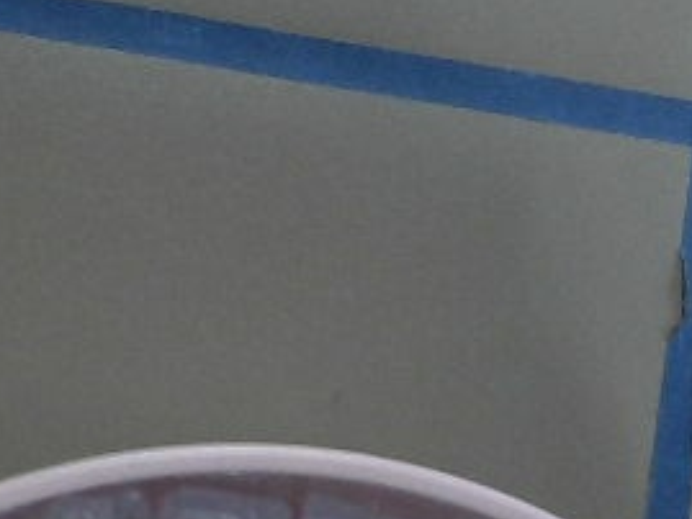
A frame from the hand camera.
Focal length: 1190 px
Query: Depth to the spot at pixel (330, 60), please.
Result: 10.1 inches
Query: Measure the spot at pixel (592, 140) to the spot at pixel (469, 88), straight line.
Result: 1.2 inches
Query: How far back from the lens is the spot at pixel (366, 265)?
Result: 10.2 inches
Query: need distance the spot at pixel (366, 265) to the spot at pixel (325, 222)
Result: 0.5 inches
Query: So is the spot at pixel (469, 88) further from the camera than 5 inches, would you say?
Result: yep
Query: How far from the camera would you say the spot at pixel (186, 111) is?
Result: 9.9 inches
